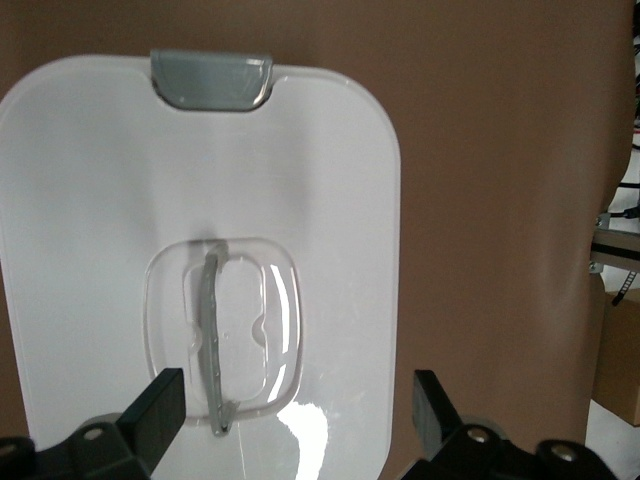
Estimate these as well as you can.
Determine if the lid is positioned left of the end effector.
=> Yes
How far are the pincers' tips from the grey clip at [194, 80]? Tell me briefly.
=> 6.6 inches in a straight line.
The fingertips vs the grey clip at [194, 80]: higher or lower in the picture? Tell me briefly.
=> The fingertips are lower in the picture.
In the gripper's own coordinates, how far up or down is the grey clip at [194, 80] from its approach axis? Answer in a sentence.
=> Move 5.8 inches up.
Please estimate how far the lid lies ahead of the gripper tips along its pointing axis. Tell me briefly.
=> 3.1 inches more.
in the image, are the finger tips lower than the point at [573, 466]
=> No.
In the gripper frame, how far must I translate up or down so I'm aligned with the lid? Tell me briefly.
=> Target offset 2.2 inches up.
